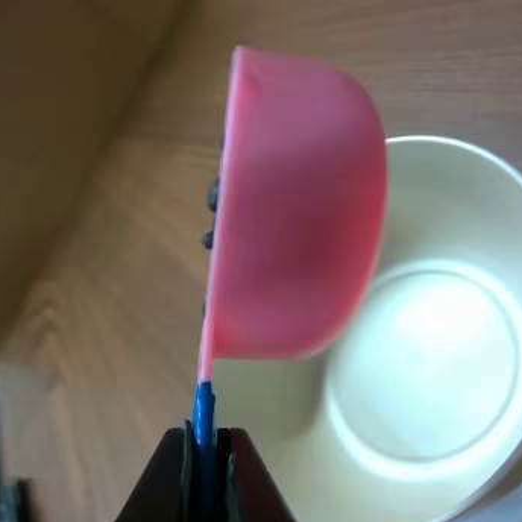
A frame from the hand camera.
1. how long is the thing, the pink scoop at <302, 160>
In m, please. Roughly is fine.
about 0.06 metres
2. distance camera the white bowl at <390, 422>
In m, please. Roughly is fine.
about 0.23 metres
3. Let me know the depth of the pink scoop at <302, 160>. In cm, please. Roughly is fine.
about 9 centimetres
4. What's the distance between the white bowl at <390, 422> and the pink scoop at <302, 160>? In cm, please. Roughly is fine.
about 18 centimetres
